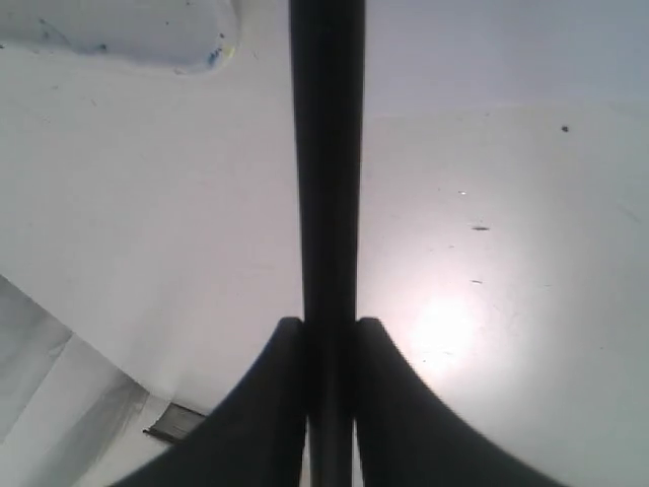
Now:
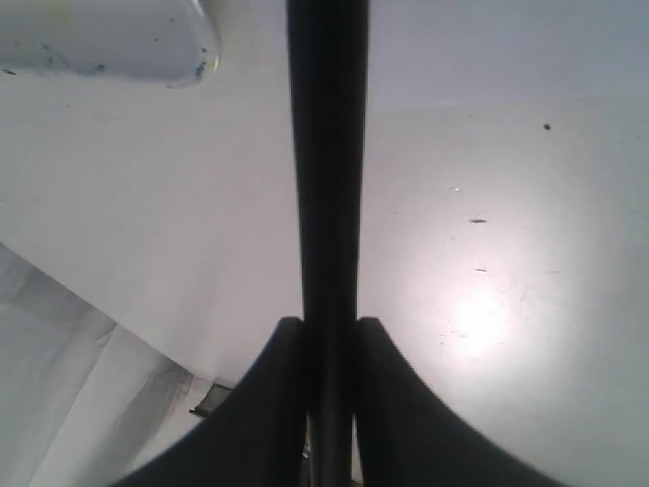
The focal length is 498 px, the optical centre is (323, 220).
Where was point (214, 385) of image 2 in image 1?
[171, 404]
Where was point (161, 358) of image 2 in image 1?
[117, 374]
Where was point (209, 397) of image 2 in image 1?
[165, 417]
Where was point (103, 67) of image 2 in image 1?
[106, 47]
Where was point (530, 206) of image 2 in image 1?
[537, 215]
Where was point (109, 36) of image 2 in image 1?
[117, 14]
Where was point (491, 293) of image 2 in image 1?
[482, 307]
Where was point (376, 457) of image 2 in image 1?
on the gripper
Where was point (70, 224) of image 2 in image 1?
[38, 222]
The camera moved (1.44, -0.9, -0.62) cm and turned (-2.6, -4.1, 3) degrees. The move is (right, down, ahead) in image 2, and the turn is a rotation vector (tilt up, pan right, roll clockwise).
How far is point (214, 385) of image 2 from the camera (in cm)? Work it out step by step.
Same point in image 1: (171, 404)
Lens distortion: small
With the camera's turn undone = (171, 404) rotated by (2.6, 4.1, -3) degrees = (220, 382)
Disparity in x = 220 - 214 = 6 px, too small to triangulate
Estimated depth ≈ 103.3 cm
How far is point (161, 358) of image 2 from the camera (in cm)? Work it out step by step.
Same point in image 1: (117, 374)
Lens distortion: small
With the camera's turn undone = (117, 374) rotated by (2.6, 4.1, -3) degrees = (167, 355)
Disparity in x = 167 - 161 = 6 px, too small to triangulate
Estimated depth ≈ 101.1 cm
